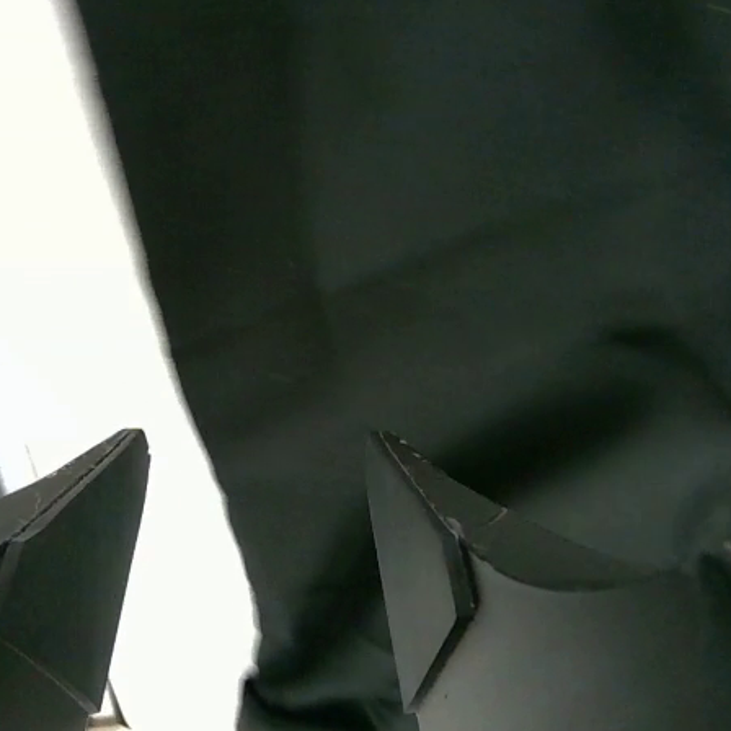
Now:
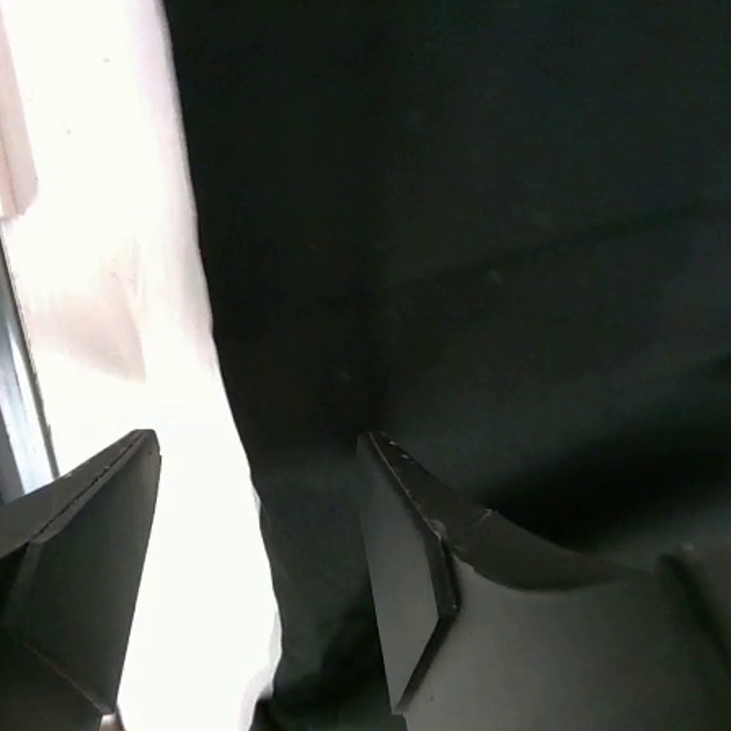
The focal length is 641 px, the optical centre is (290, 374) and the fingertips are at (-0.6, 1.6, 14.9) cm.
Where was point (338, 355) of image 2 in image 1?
[283, 361]
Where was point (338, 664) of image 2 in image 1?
[313, 637]
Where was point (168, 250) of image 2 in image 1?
[123, 284]
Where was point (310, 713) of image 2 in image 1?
[287, 680]
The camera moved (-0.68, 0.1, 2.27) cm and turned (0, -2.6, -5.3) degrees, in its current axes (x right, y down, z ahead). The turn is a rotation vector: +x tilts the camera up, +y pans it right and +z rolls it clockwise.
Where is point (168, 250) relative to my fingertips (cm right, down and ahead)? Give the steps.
In image 1: (123, 284)
Lens distortion: small
With the camera's turn undone = (123, 284) rotated by (0, 2.6, 5.3) degrees = (163, 271)
Parallax in y = 271 − 250 = 21 px
Pixels from centre = 271 − 374 = -103 px
Depth = (focal length × move down − pixels from centre × move ahead) ÷ parallax = (641 × 0.1 − (-103) × 2.27) ÷ 21 = (64.1 − (-233.81)) ÷ 21 = 297.91 ÷ 21 = 14.2 cm
Right of the camera = (x − centre x) × depth ÷ focal length = (168 − 290) × 14.2 ÷ 641 = -2.7 cm
Down from the camera = (y − centre y) × depth ÷ focal length = (250 − 374) × 14.2 ÷ 641 = -2.7 cm
From the fingertips = (right, down, depth) − fingertips = (-2.7, -2.7, 14.2) − (-0.6, 1.6, 14.9) = (-2.1, -4.3, -0.7) cm
Between the fingers? no
